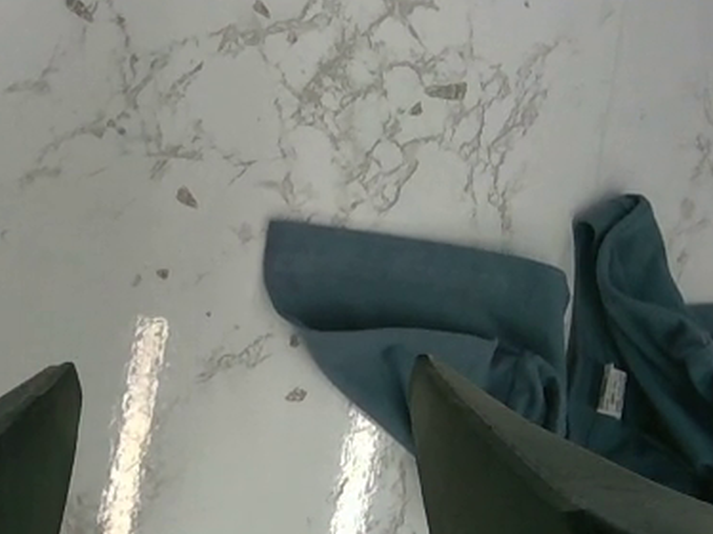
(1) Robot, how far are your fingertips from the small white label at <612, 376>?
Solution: ~32.4 cm.
